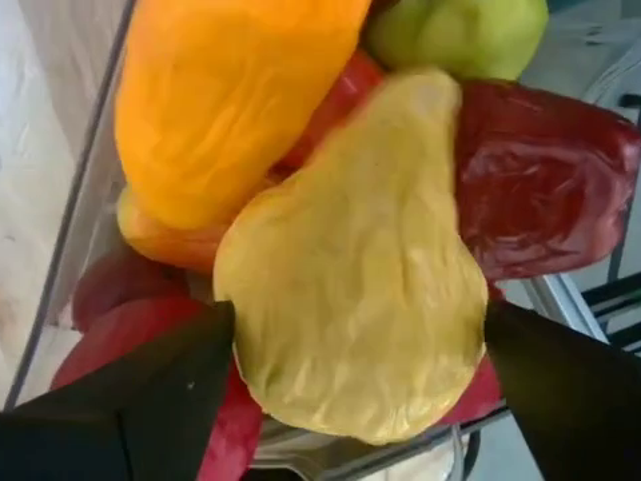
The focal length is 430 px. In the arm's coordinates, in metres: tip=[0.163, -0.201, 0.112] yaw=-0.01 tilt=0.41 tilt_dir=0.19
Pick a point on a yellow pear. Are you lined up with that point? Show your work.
Yellow pear: at (358, 269)
Where the gripper would land: (367, 320)
Offset right in the image ≈ -0.004 m
Offset up in the image ≈ 0.015 m
Image right, in the arm's axes = (cos(yaw), sin(yaw)) = (cos(-0.01), sin(-0.01)) = (1.000, -0.010)
Image up, in the arm's axes = (-sin(yaw), cos(yaw)) = (0.010, 1.000)
Move = offset right × image right + offset up × image up = -0.004 × (1.000, -0.010) + 0.015 × (0.010, 1.000) = (-0.004, 0.015) m
Target = tip + move = (0.163, -0.201) + (-0.004, 0.015) = (0.159, -0.186) m
Length of the move = √((-0.004)² + 0.015²) = 0.016 m
Lined up (within 0.02 m)? 0.016 < 0.02, so yes
